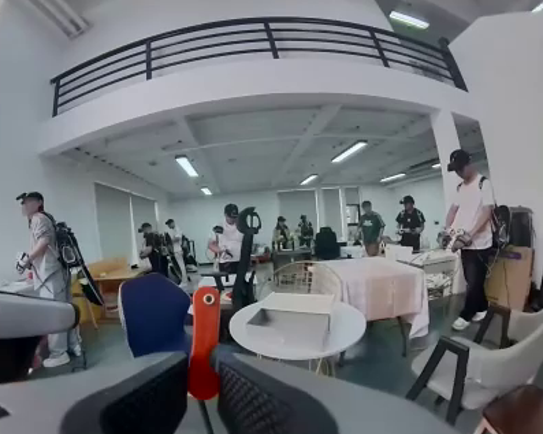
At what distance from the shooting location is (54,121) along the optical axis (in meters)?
1.70

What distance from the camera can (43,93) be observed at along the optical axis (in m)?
1.62

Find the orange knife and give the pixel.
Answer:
(204, 337)

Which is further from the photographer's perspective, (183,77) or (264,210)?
(264,210)

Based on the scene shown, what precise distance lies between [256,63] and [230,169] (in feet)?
9.44

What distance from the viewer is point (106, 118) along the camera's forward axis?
183.6 centimetres

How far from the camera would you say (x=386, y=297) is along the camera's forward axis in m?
1.28

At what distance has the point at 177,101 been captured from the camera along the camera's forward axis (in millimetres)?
1966

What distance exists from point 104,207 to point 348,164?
5.77 m

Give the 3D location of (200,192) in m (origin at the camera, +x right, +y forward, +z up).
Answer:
(-1.652, 4.735, 0.623)

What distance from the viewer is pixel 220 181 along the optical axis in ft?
15.64

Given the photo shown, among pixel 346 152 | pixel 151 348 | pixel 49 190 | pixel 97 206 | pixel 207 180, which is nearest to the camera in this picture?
pixel 151 348

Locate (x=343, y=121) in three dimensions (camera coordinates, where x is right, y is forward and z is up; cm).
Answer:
(125.2, 349.6, 159.4)

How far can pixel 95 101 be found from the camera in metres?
1.80

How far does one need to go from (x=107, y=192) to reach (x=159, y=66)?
2.62 meters

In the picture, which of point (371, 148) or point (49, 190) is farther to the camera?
point (371, 148)

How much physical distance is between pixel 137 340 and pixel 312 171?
16.921 feet

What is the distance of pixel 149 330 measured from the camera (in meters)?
0.77
